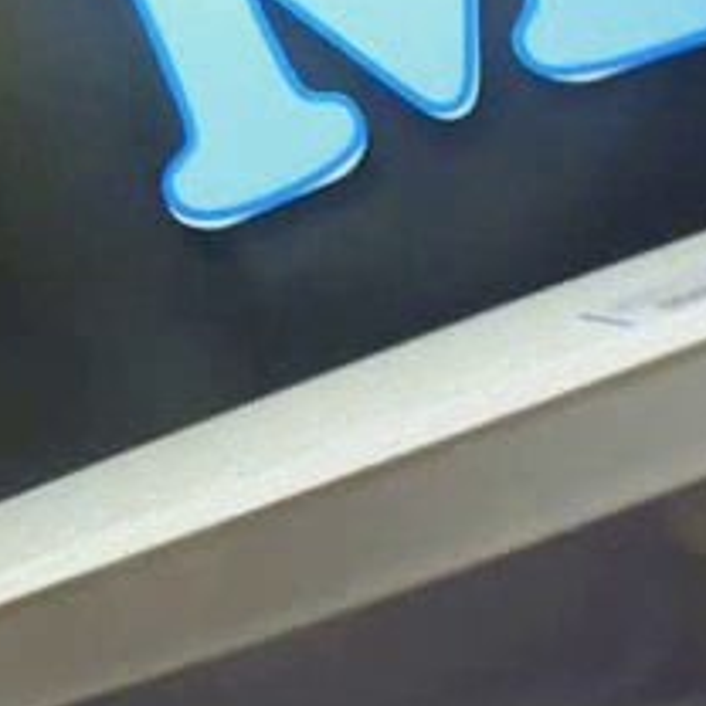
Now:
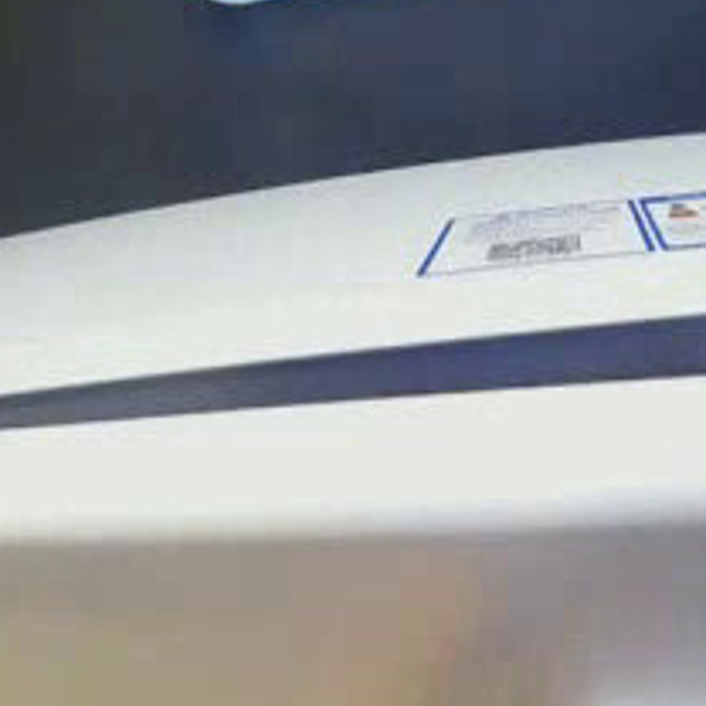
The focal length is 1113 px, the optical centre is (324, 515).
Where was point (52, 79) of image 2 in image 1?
[55, 319]
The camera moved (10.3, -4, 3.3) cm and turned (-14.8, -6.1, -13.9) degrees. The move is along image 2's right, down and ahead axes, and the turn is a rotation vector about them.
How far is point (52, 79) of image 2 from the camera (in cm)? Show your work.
Match in image 1: (55, 319)
Lens distortion: too large to triangulate
Depth ≈ 51.5 cm
